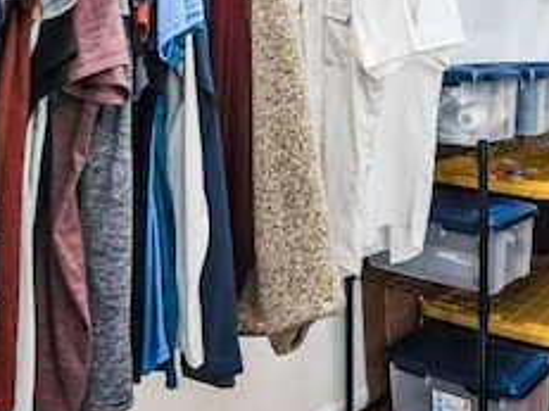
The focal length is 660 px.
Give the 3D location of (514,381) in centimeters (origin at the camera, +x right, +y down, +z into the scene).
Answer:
(65, 46, 180)

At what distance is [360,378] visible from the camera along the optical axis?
2120 millimetres

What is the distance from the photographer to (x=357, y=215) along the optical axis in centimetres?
137

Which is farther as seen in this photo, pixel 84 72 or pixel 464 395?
pixel 464 395

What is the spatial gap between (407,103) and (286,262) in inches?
25.4

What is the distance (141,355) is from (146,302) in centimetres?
7

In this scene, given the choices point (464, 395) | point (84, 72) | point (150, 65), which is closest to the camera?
point (84, 72)

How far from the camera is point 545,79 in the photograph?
5.95ft

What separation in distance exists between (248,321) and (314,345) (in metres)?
0.99

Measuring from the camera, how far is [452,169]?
189cm

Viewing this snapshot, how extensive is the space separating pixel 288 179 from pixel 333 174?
0.44m

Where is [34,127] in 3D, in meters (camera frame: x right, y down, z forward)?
(-0.27, -0.10, 0.79)

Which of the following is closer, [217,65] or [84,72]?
[84,72]

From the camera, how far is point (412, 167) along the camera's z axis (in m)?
1.48

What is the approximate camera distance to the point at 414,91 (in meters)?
1.44

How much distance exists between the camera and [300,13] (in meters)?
1.30

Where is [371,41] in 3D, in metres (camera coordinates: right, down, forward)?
(0.20, -0.33, 1.28)

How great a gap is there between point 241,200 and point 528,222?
1094mm

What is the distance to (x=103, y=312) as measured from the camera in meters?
0.85

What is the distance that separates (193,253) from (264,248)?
0.35 feet

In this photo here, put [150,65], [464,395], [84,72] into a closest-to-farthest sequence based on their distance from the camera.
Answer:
[84,72], [150,65], [464,395]

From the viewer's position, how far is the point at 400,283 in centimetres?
188
